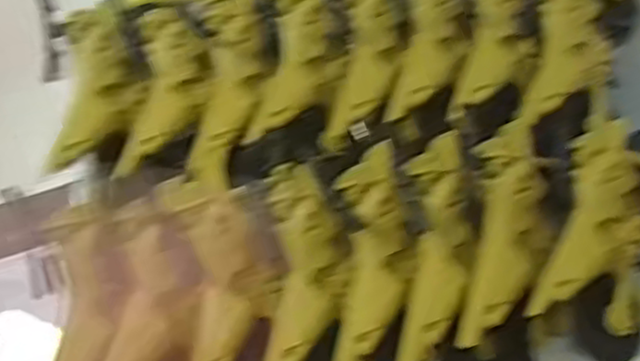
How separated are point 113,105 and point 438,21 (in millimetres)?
163

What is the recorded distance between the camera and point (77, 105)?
0.369 metres

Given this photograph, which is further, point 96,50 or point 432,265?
point 96,50

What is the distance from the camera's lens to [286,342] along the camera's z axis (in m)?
0.303

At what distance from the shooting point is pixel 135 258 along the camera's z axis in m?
0.320

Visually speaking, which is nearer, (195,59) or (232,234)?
(232,234)

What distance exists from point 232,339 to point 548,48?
203 millimetres

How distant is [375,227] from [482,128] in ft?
0.278

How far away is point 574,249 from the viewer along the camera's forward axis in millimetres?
306

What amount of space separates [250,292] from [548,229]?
0.132 m

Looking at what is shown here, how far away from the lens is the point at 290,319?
31.0cm

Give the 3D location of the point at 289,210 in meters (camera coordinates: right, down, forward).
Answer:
(-0.013, 0.013, 0.325)

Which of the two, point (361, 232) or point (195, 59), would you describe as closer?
point (361, 232)

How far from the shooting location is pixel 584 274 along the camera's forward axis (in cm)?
30.0

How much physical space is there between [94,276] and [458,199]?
15.6 centimetres

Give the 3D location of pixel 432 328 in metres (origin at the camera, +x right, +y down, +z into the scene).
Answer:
(0.046, 0.060, 0.293)

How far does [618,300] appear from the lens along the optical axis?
0.304 metres

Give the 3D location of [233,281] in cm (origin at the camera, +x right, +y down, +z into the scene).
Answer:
(-3.5, 4.2, 31.6)

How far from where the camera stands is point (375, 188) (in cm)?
32.3

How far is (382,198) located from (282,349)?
7.6 cm

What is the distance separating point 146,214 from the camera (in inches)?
12.63
